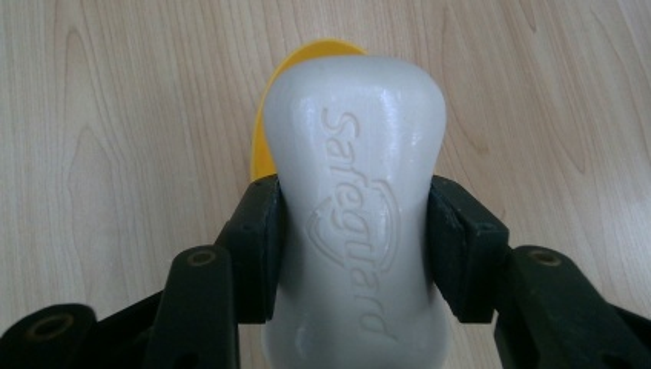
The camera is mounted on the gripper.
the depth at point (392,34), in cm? approx. 20.8 cm
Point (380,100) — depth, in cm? approx. 7.0 cm
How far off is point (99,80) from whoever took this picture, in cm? approx. 18.6 cm
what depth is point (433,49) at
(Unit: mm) approx. 209 mm
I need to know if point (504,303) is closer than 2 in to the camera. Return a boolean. false
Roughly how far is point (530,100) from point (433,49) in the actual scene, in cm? approx. 6.9 cm
